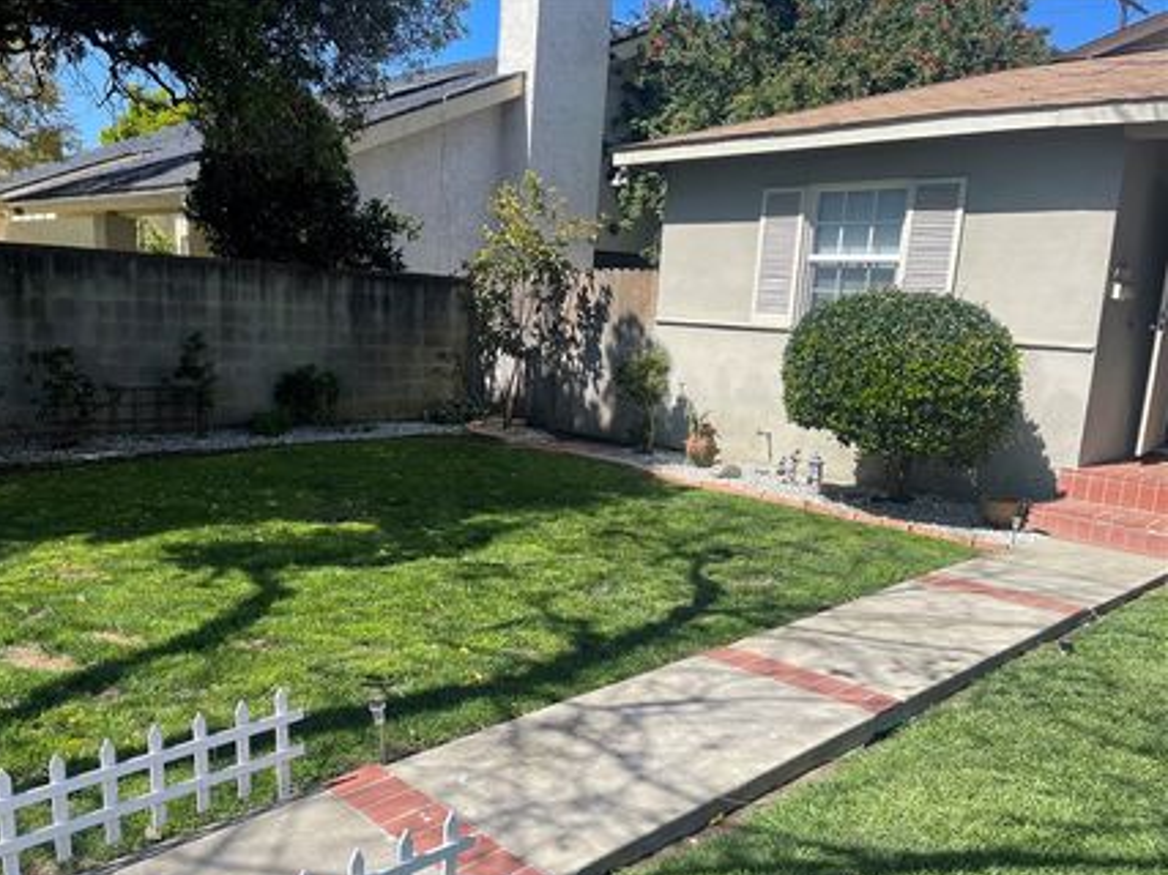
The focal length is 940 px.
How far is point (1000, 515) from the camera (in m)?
8.266
